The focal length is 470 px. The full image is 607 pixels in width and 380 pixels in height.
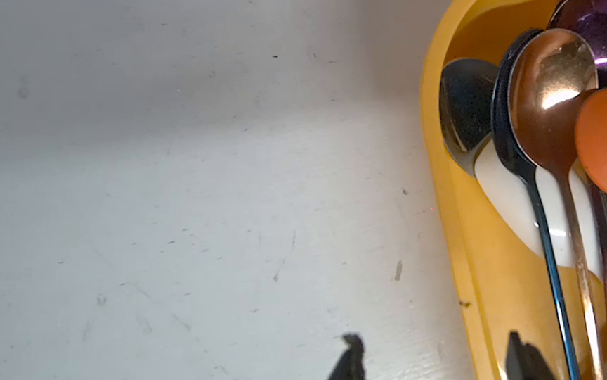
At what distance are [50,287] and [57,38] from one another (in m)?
0.09

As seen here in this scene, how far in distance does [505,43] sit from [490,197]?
0.06 meters

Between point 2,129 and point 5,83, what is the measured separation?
0.02 m

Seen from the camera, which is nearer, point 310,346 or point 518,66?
point 518,66

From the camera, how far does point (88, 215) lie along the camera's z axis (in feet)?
0.73

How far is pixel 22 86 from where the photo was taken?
0.715 feet

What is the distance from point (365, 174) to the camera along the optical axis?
20.9 centimetres

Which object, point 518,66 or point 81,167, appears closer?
point 518,66

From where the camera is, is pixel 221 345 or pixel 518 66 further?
pixel 221 345

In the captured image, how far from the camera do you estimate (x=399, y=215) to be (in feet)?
0.69

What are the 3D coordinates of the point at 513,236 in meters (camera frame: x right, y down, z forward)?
(0.094, 0.021, 0.203)

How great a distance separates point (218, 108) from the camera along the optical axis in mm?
211

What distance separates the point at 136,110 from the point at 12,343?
9.2 cm

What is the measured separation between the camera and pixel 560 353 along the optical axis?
20.6 cm

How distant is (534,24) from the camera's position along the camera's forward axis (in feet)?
0.57

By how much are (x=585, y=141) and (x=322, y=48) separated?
4.56 inches

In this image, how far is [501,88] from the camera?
0.17 meters

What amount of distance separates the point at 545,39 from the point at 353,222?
108 mm

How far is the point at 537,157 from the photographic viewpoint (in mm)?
174

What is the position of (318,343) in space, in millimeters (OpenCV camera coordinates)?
(9, 59, 219)

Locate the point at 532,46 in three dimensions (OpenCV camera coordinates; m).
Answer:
(0.085, -0.049, 0.159)
